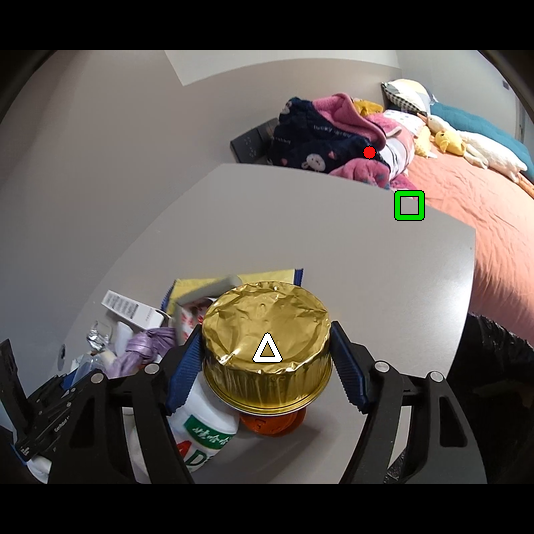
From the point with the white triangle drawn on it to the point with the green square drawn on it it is 233 millimetres.
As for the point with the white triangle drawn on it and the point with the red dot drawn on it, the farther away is the point with the red dot drawn on it.
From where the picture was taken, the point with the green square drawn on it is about 194 millimetres away.
